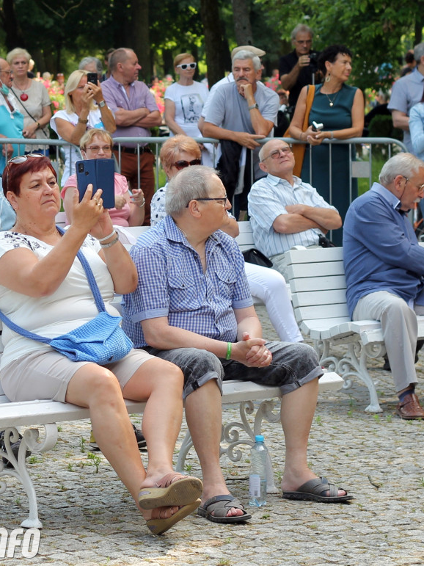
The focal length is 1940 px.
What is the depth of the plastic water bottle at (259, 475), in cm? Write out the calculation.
Opposite edges: (262, 434), (257, 506)
Actual size ≈ 33.6 cm
Size in the image = √((262 - 257)² + (506 - 434)²) = 72 px
Depth = focal length · actual size / size in the image = 1940 · 33.6 / 72 = 905.3 cm
